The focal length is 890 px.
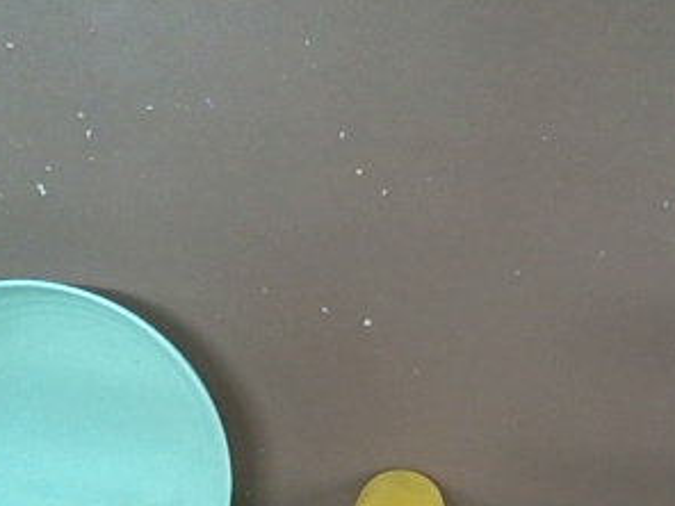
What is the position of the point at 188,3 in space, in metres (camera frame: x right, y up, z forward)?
(-0.070, 0.120, 0.460)

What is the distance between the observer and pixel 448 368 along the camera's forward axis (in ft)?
1.502

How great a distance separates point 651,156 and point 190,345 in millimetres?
258

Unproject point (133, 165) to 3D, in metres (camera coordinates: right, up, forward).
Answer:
(-0.101, 0.043, 0.477)

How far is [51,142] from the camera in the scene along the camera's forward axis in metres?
0.484

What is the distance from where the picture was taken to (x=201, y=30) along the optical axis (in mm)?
461

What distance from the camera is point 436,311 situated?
45.5 centimetres

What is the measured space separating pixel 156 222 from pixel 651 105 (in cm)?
25.7

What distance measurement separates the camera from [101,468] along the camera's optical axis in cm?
49.9

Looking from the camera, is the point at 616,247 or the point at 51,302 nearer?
the point at 616,247

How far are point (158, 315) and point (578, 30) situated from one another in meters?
0.259

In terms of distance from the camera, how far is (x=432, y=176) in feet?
1.468

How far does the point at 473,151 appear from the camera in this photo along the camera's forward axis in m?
0.442

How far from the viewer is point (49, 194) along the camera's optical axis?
48.8 centimetres

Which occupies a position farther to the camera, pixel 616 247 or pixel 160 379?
pixel 160 379

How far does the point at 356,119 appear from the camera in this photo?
0.451 meters

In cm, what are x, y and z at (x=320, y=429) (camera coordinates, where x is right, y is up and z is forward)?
(-0.9, -9.5, 47.6)

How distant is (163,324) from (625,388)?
246 mm

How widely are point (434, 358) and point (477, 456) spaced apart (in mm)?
59

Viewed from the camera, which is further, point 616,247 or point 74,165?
point 74,165

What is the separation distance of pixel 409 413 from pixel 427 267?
0.079 meters
